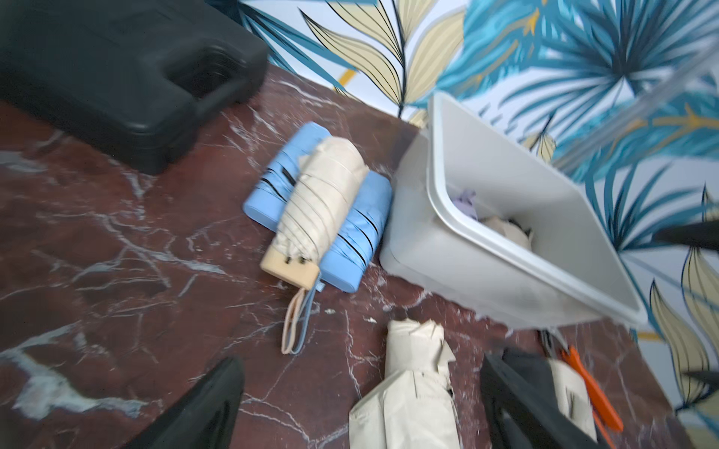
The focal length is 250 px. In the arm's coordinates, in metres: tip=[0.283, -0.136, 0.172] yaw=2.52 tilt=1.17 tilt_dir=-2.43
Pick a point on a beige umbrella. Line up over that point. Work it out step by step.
Beige umbrella: pixel (408, 388)
Spot straight below the gripper: (265, 397)
Error right in the image ≈ 0.119 m
Error up in the image ≈ 0.008 m
Image right, in the arm's axes = (cos(yaw), sin(yaw)) = (cos(2.52), sin(2.52)) = (-0.813, 0.582)
Image up, in the arm's axes = (-sin(yaw), cos(yaw)) = (-0.582, -0.813)
Move = error right * image right + error up * image up = 0.119 * (-0.813, 0.582) + 0.008 * (-0.582, -0.813) = (-0.101, 0.063) m
Goal = tip + move = (0.283, -0.136) + (-0.101, 0.063) = (0.182, -0.073) m
Distance to move = sqrt((-0.101)^2 + 0.063^2) = 0.119 m
Already lined up (within 0.02 m)? 0.119 >= 0.02, so no
